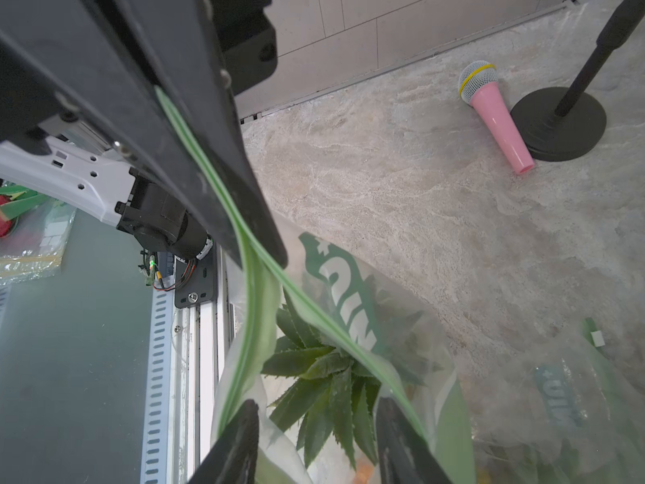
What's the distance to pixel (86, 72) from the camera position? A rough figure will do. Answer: ~6cm.
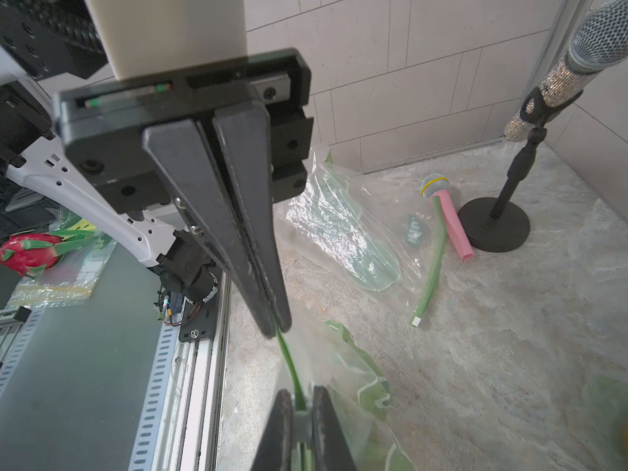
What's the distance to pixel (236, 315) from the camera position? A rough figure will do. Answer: ~51cm.
